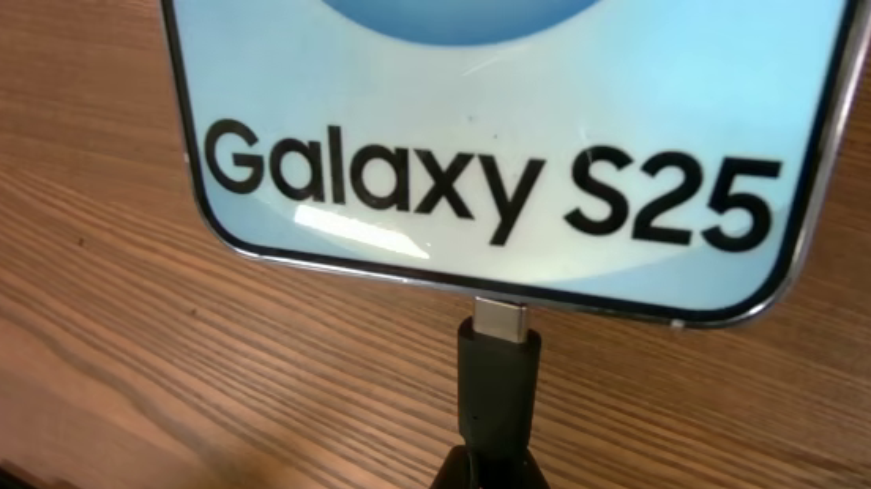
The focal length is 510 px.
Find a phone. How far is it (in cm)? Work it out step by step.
Position in the image: (562, 152)
Endpoints: (190, 163), (832, 163)
Span in pixels = 832 − 190 = 642 px
Real span ≈ 7.1 cm
Distance = focal length × real span / span in pixels = 510 × 7.1 / 642 = 5.6 cm
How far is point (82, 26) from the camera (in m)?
0.319
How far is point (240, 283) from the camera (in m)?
0.302
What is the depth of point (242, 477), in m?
0.319
